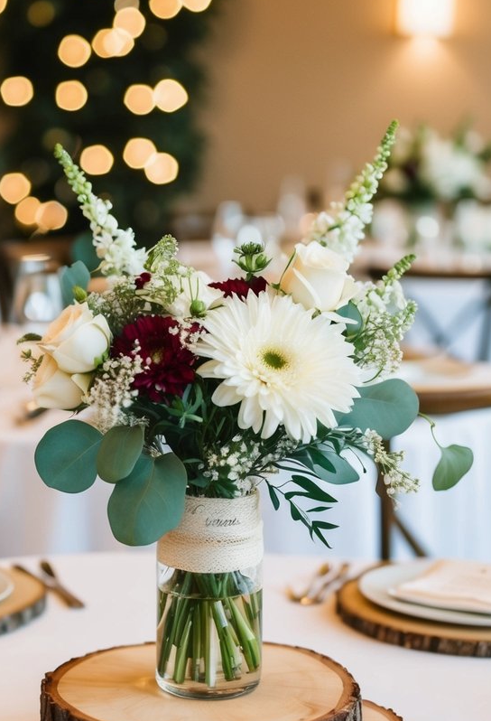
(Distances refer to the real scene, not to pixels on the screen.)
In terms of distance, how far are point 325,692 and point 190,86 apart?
7.08 m

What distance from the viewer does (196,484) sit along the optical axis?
116cm

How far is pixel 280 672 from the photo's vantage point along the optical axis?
4.13 ft

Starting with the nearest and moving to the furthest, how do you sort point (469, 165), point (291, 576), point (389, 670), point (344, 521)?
point (389, 670), point (291, 576), point (344, 521), point (469, 165)

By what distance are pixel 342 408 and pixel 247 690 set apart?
0.96 ft

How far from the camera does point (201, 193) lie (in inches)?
339

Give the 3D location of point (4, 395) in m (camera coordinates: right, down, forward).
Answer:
(-0.53, 0.08, 2.89)

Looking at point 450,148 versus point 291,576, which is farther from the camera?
point 450,148

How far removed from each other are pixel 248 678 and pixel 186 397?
278mm

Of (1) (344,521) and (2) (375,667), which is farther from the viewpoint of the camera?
(1) (344,521)

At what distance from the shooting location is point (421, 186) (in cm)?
537

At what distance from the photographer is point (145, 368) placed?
1.10m

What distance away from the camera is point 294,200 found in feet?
20.5

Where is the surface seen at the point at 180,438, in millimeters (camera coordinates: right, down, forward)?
(-57, 69, 1159)

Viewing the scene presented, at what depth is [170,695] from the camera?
1.20 metres

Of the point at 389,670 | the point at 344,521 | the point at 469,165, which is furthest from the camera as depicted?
the point at 469,165

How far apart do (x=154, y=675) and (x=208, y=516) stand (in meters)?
0.19

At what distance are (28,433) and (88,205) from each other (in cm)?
143

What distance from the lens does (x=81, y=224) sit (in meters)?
8.04

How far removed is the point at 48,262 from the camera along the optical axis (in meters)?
2.62

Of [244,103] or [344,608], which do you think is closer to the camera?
[344,608]

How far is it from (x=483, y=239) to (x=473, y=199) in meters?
0.22

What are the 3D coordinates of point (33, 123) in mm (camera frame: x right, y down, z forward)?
(-1275, -1426, 7965)
